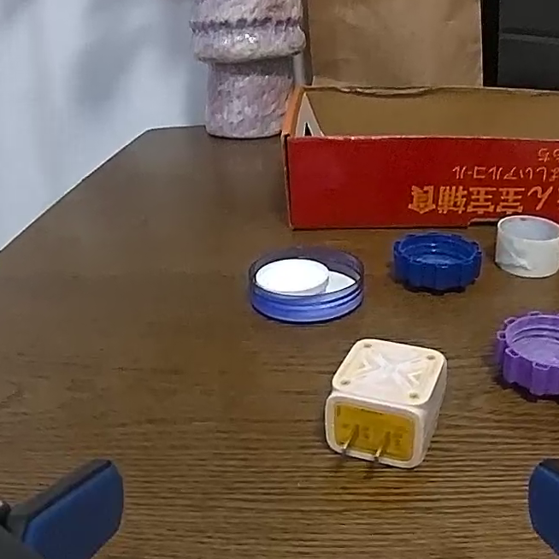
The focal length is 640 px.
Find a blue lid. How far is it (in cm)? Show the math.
Pixel: (432, 260)
Endpoints: (393, 261), (482, 261)
Size in the image = 482 - 393 = 89 px
True size ≈ 5.4 cm
Depth = focal length * true size / size in the image = 640 * 5.4 / 89 = 38.8 cm
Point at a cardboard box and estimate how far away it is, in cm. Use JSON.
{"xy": [366, 155], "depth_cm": 44.6}
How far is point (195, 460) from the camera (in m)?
0.262
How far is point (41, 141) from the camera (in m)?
0.878
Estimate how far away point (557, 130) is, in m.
0.663
